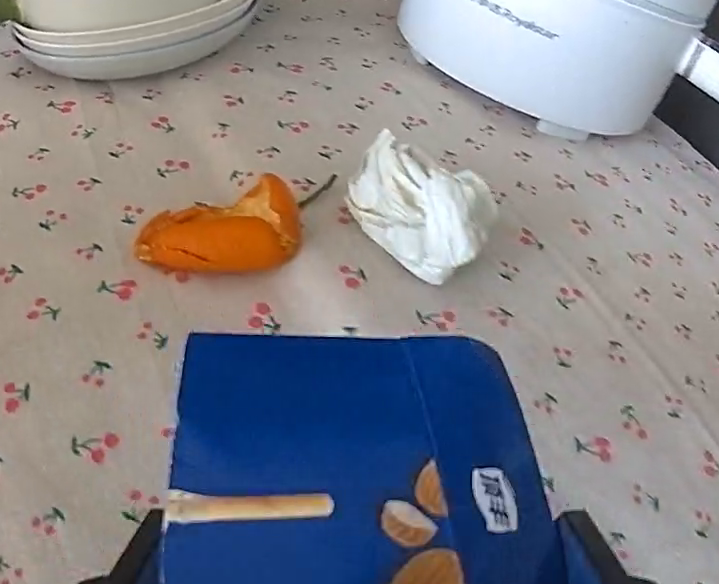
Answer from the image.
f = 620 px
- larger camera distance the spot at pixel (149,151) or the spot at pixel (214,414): The spot at pixel (149,151)
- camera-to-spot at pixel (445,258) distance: 9.4 in
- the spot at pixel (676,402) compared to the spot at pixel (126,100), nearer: The spot at pixel (676,402)
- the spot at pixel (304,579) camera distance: 3.3 in
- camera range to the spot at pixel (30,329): 9.0 in
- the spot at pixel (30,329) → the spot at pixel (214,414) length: 6.6 in
